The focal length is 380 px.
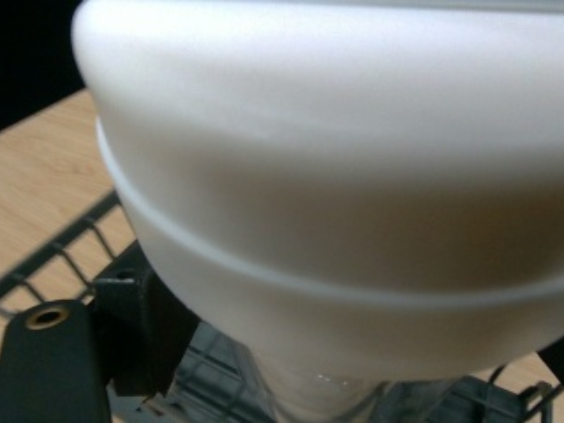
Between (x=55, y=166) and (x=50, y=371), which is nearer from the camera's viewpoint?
(x=50, y=371)

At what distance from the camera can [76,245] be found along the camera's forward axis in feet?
1.08

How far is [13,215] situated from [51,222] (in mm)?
41

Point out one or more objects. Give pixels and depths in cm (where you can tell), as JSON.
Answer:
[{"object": "bowl", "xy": [379, 177]}, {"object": "basket", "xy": [53, 251], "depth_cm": 19.1}]

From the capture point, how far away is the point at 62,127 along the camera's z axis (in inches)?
18.63

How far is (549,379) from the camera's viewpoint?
8.65 inches

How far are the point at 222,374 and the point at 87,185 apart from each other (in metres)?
0.26

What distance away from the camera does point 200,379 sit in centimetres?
21.7

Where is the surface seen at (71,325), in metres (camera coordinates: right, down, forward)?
(-0.035, 0.019, 0.066)

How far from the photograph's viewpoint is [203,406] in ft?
0.68

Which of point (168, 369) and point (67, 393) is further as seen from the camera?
point (168, 369)

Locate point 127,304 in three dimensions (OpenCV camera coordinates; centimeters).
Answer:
(-2.8, 1.7, 7.2)

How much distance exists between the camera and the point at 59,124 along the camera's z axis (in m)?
0.48

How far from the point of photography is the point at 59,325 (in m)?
0.07

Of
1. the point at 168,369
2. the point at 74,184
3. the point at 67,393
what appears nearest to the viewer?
the point at 67,393

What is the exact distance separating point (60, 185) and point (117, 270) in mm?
369

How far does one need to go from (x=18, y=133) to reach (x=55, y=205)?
0.16 metres

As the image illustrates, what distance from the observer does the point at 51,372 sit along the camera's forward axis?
5.7 cm
